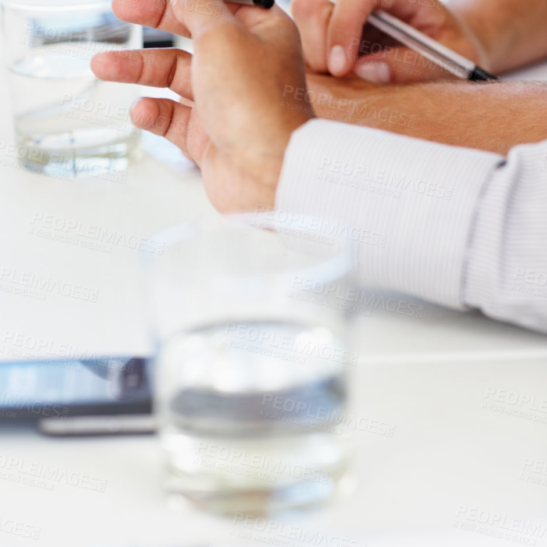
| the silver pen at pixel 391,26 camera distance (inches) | 29.8 |
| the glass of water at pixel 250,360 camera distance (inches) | 19.2 |
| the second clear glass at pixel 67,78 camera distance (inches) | 27.6 |
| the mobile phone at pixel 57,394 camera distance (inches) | 20.3 |
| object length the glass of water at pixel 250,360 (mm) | 98 |
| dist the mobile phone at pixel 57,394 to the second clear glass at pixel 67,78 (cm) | 22.3 |
